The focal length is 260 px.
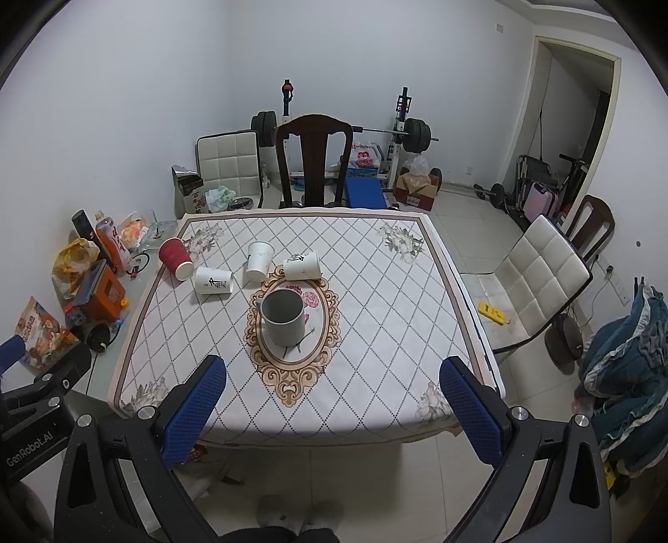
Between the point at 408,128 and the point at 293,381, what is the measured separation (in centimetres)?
218.1

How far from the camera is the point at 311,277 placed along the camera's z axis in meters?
0.630

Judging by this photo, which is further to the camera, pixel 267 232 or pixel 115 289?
pixel 267 232

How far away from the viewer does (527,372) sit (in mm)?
1185

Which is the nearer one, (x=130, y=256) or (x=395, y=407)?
(x=395, y=407)

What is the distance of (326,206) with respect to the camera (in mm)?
1507

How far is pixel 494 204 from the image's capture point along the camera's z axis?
99.81 inches

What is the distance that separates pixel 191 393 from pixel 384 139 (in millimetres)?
2659

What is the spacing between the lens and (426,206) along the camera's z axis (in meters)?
2.268

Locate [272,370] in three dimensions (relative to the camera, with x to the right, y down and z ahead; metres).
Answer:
(-0.120, 0.176, 0.493)

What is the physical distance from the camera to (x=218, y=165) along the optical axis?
1.364 meters

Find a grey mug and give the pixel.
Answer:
(285, 316)

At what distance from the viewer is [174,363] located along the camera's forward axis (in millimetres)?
478

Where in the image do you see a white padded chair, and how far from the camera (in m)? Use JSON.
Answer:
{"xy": [539, 276], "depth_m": 0.848}

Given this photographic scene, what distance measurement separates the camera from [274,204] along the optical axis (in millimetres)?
2188

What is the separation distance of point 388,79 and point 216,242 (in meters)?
2.117

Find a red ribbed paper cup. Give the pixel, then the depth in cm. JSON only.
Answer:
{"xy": [176, 259], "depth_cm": 60.2}

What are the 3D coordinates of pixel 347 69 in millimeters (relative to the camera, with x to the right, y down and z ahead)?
(135, -1822, 1630)

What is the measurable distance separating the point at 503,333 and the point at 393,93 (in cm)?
214.3
